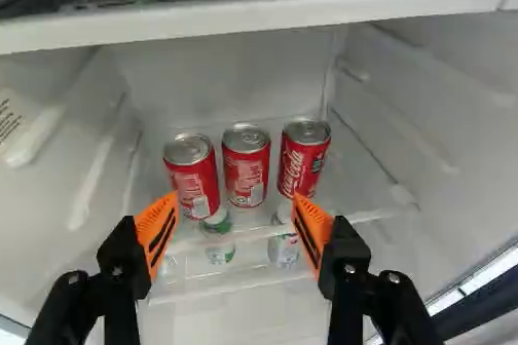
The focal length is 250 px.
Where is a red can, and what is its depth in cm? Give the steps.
Position in the image: (189, 155)
Edges: (171, 182), (216, 168)
Size in pixels = sqrt((216 - 171)**2 + (182 - 168)**2) = 47 px
Physical size ~ 5.3 cm
Depth = focal length * physical size / size in pixels = 250 * 5.3 / 47 = 28.2 cm
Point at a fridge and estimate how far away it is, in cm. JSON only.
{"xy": [66, 42], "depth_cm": 14.2}
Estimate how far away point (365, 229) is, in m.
0.43
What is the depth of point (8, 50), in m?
0.14
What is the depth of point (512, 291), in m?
0.23
